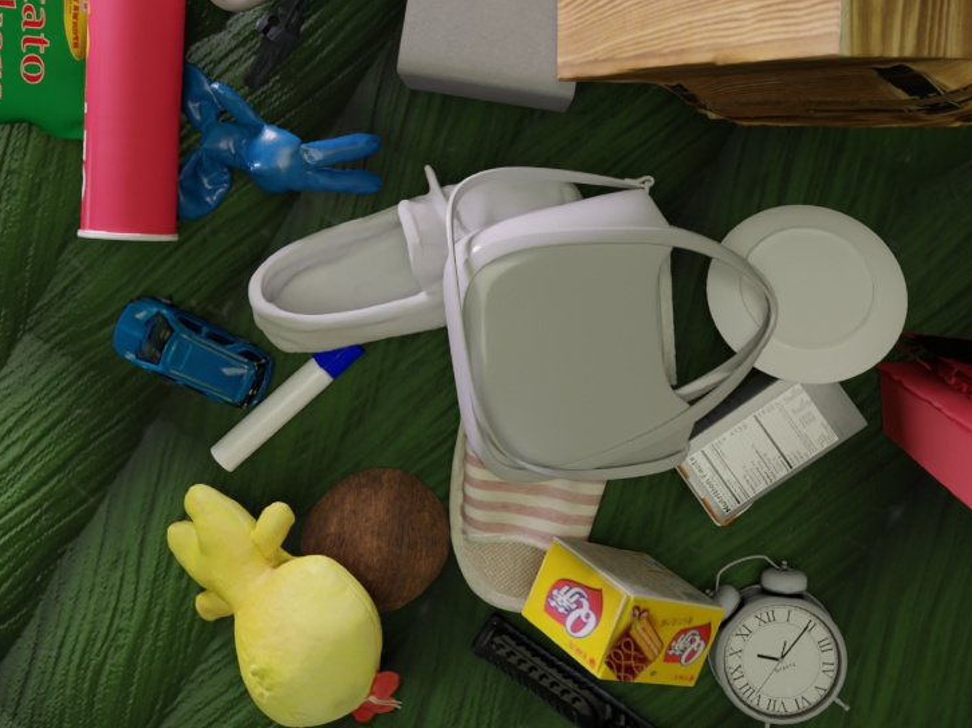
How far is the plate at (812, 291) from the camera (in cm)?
85.3
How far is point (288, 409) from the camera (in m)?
0.891
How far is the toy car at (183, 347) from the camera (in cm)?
89.8
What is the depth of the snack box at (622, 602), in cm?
83.9
